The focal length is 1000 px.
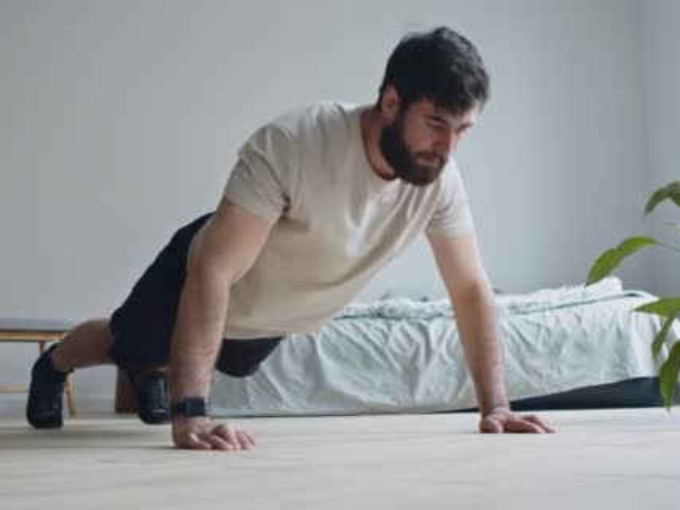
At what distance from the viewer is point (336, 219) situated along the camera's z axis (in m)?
1.84

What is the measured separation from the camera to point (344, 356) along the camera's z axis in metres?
3.61

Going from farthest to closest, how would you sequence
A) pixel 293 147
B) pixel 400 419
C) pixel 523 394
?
1. pixel 523 394
2. pixel 400 419
3. pixel 293 147

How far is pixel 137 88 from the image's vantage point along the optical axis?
478cm

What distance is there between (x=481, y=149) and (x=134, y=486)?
4365 millimetres

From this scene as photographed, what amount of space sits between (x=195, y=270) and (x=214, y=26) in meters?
3.44

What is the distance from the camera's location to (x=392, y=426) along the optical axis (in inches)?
96.5

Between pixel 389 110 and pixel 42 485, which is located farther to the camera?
pixel 389 110

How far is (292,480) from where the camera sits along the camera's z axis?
1.08m

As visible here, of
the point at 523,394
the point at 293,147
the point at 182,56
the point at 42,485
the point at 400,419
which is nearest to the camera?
the point at 42,485

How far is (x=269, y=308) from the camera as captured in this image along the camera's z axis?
2054mm

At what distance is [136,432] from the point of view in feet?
7.25

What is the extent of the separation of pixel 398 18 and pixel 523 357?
2308 millimetres

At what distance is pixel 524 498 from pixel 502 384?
1.21 metres

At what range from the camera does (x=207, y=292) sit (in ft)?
5.54

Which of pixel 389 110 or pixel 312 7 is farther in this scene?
pixel 312 7

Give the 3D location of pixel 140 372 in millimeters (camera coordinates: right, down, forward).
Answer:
(-459, 270, 2289)

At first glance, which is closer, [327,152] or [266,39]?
[327,152]

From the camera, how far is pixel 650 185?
5.16 meters

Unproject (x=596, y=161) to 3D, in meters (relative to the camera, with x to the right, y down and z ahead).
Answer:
(1.34, -0.49, 5.23)

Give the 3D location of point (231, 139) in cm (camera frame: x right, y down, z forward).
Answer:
(-53, -57, 488)

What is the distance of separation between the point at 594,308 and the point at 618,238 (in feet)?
5.06

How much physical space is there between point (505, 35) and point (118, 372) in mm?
2673
